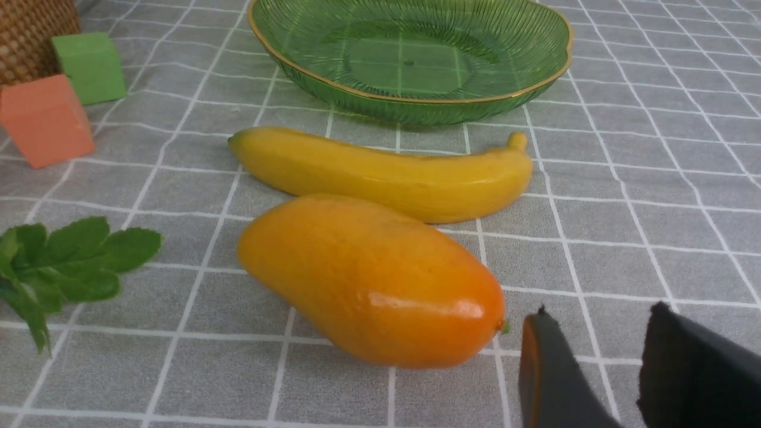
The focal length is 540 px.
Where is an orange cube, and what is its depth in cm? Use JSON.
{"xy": [43, 116], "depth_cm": 29.7}
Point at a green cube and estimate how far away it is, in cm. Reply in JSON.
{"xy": [85, 51], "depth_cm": 34.9}
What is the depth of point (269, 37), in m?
0.40
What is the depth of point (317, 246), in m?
0.21
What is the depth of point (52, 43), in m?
0.35
